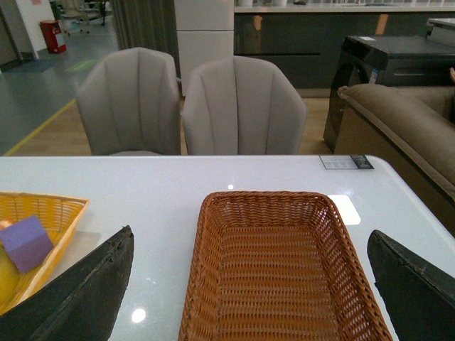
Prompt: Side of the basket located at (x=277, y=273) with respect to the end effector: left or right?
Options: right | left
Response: right

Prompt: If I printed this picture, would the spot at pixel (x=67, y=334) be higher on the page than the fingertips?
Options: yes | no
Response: no

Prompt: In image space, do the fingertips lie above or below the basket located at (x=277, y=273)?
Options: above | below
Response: above

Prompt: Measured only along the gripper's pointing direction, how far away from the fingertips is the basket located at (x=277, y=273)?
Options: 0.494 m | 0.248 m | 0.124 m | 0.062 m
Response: 0.248 m

